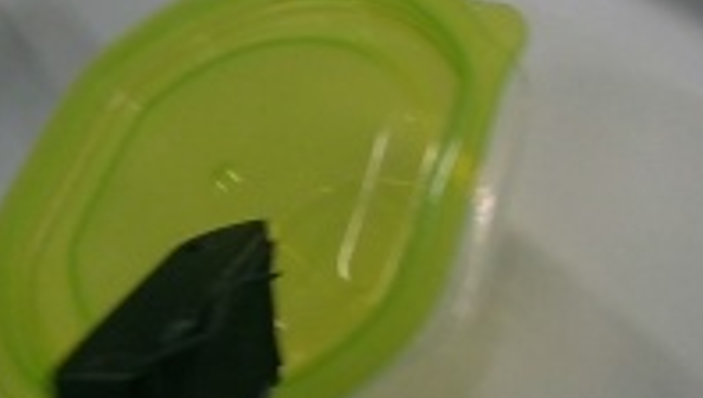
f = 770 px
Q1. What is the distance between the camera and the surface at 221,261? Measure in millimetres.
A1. ~86 millimetres

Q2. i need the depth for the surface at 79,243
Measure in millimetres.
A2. ~159 millimetres

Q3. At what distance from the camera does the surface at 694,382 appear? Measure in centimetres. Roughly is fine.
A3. ~15 centimetres

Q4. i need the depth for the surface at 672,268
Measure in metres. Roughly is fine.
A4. ~0.16 metres

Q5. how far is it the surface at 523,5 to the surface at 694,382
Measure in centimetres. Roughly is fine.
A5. ~12 centimetres

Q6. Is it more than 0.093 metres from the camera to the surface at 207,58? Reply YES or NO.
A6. YES

